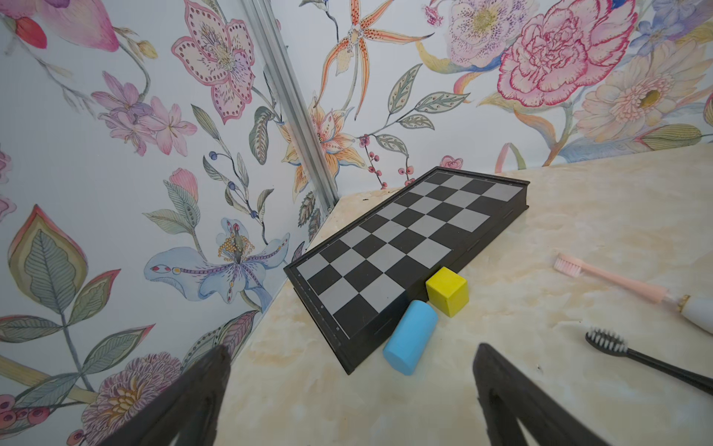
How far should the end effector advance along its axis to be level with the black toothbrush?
2.4 inches from the fingertips.
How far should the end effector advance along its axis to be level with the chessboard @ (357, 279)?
6.4 inches from the fingertips.
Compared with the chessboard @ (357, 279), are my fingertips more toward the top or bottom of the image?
The fingertips are closer to the bottom edge than the chessboard @ (357, 279).
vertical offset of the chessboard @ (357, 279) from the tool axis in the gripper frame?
It's 3.9 inches down.
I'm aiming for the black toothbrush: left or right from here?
For the black toothbrush, it's right.
